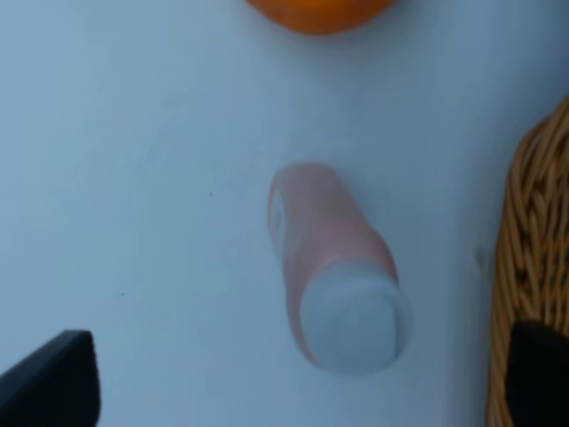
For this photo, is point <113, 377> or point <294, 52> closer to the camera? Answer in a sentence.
Of point <113, 377> and point <294, 52>, the one in front from the camera's view is point <294, 52>.
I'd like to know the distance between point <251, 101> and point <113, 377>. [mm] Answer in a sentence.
A string stretched from point <251, 101> to point <113, 377> would measure 143 millimeters.
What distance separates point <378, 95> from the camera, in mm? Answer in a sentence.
From the viewpoint of this photo, point <378, 95> is 225 millimeters away.
